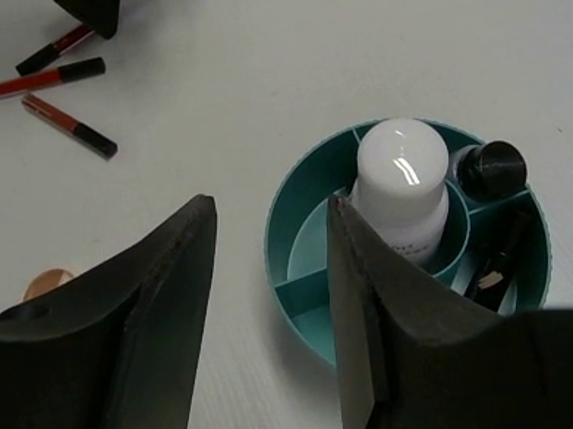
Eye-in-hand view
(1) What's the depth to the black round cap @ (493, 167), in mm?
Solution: 291 mm
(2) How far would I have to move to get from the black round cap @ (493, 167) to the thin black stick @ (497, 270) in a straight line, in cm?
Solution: 5.9 cm
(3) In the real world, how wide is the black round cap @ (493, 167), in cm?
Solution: 3.4 cm
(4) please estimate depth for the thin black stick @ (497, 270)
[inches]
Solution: 12.1 in
